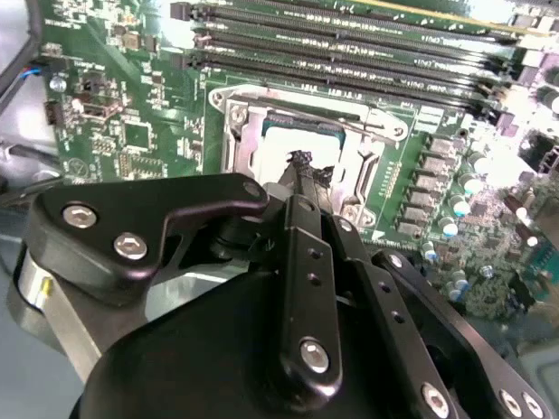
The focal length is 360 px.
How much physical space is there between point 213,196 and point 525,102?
0.160 meters

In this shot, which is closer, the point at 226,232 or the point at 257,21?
the point at 226,232

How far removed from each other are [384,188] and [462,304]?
4.17 inches

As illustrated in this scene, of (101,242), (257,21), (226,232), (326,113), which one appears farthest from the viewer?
(326,113)

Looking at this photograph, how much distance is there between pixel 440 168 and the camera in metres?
0.185

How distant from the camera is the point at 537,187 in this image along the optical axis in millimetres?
192

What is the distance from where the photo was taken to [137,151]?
20.6 cm

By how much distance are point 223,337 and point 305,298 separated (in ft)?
0.060

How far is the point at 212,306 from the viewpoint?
0.073 metres

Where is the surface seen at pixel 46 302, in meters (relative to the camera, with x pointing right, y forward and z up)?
(-0.048, 0.073, -0.019)

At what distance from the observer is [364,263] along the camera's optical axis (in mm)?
100

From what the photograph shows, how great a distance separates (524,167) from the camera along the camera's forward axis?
7.36 inches

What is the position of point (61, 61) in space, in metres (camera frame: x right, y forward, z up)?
(-0.113, 0.182, 0.077)

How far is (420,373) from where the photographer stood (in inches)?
2.71

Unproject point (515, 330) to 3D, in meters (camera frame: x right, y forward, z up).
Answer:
(0.154, 0.235, -0.080)

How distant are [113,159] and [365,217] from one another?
0.153m

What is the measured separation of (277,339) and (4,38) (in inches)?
9.13

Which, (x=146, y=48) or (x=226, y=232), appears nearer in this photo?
(x=226, y=232)

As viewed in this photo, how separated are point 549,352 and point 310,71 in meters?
0.189

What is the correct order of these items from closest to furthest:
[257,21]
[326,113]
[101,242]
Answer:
[101,242], [257,21], [326,113]

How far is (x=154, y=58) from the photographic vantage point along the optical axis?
0.177 m

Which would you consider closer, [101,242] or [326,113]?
[101,242]

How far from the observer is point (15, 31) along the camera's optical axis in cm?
19.1
